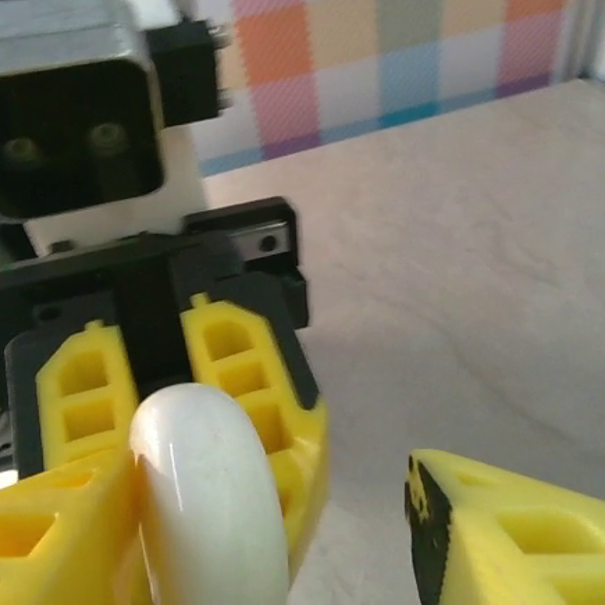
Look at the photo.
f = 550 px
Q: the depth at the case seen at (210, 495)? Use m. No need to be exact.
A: 0.08
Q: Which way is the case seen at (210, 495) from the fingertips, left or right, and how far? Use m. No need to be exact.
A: left 0.01
